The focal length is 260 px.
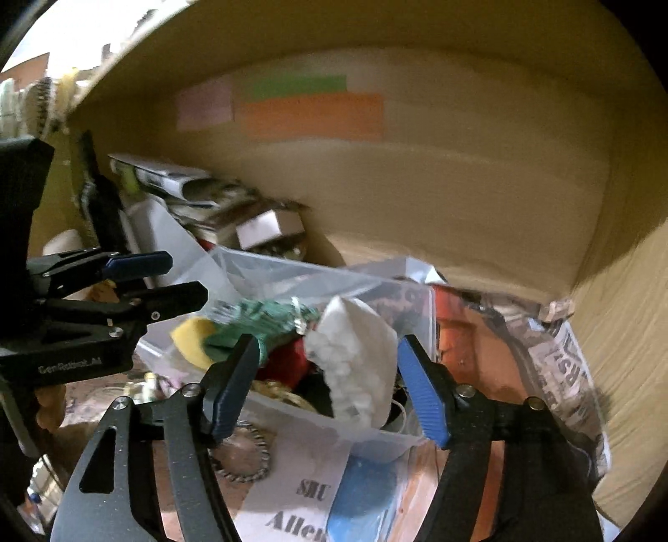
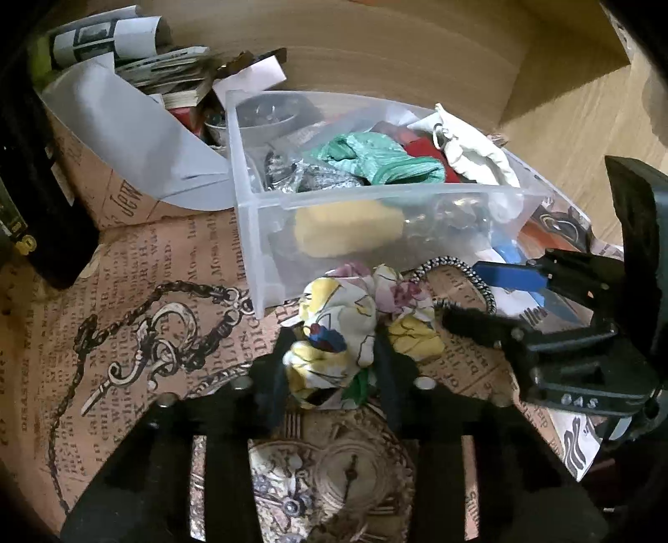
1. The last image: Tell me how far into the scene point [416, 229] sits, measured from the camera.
13.1 cm
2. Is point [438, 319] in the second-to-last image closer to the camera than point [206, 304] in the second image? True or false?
false
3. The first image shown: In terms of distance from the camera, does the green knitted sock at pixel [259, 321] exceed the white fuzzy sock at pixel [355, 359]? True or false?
true
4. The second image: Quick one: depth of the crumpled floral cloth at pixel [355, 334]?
9.8 cm
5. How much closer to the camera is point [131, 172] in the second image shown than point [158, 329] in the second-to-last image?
7.4 cm
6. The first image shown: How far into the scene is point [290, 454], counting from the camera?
17.6 cm
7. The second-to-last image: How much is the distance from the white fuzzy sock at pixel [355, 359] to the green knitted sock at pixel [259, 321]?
10.1 cm
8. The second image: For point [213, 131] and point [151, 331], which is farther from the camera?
point [213, 131]
